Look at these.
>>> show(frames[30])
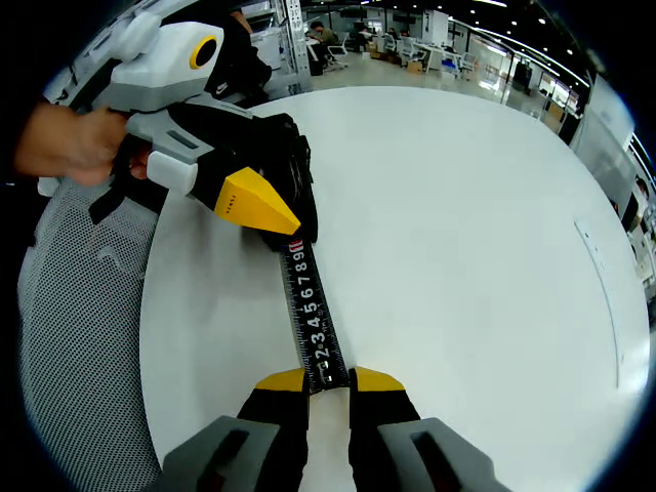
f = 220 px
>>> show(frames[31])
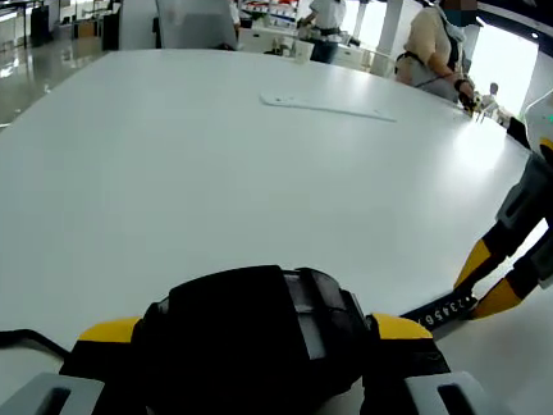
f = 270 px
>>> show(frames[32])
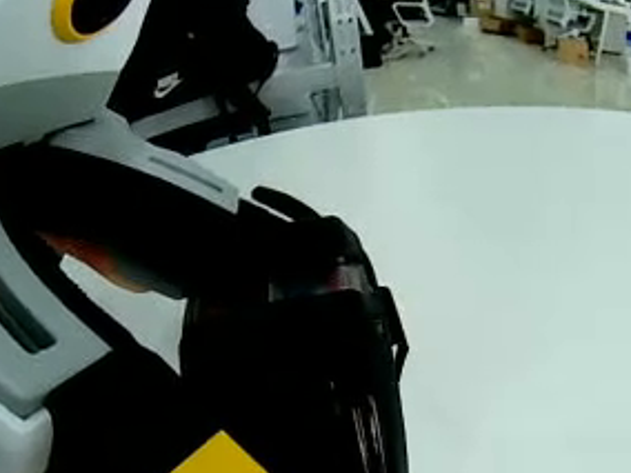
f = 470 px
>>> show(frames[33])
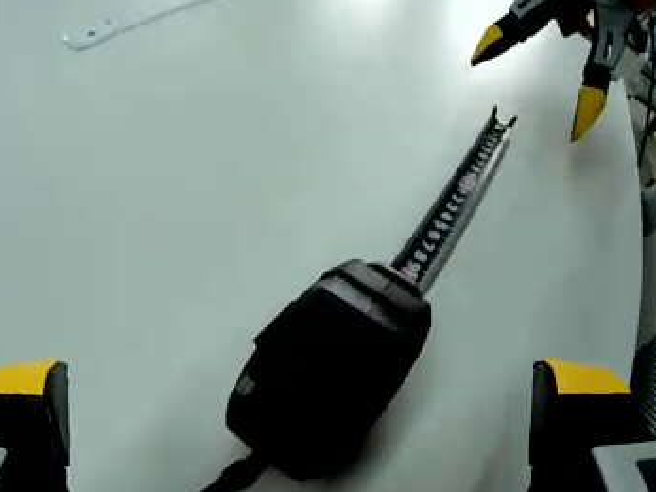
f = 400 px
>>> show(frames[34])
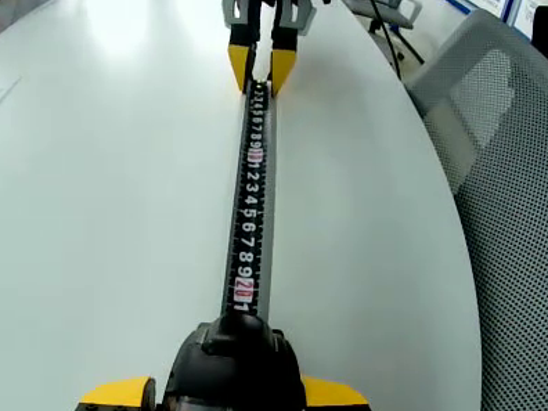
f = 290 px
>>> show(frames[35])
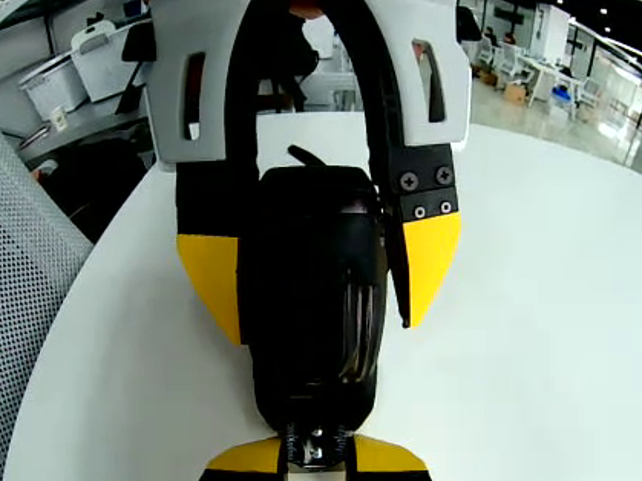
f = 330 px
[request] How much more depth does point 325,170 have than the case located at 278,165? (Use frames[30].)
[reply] 7.3 cm farther.
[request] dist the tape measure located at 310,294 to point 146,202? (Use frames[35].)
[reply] The distance is about 23.5 cm.
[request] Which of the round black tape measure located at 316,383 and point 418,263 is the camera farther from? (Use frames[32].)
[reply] Farther: point 418,263
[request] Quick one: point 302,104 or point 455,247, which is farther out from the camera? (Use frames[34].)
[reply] Looks like point 302,104.
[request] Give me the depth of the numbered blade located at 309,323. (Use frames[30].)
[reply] 11.8 cm, roughly.
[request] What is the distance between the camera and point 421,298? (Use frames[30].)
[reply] Around 14.0 cm.
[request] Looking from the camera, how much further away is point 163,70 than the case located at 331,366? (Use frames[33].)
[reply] Depth difference is 22.1 cm.
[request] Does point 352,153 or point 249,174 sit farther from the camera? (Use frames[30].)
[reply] My answer is point 352,153.
